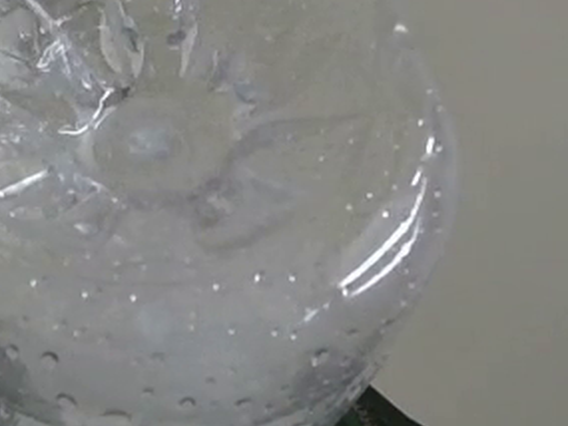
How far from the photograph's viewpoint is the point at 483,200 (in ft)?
2.207

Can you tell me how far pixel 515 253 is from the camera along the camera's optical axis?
668 mm

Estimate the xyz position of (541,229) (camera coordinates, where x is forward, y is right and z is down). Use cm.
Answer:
(65.7, 20.4, 1.5)

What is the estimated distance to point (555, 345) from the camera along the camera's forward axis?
26.27 inches

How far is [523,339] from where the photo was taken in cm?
67.6

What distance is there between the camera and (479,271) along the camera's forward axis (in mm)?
681

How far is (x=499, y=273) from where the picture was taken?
0.676 m

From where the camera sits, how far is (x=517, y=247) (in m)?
0.666

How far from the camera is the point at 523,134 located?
65.4 centimetres

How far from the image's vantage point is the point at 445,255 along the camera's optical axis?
0.691 metres

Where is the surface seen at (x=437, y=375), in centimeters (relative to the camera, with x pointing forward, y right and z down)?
(70.8, 13.5, 14.5)

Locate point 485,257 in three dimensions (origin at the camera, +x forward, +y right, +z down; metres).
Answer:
(0.677, 0.166, 0.039)
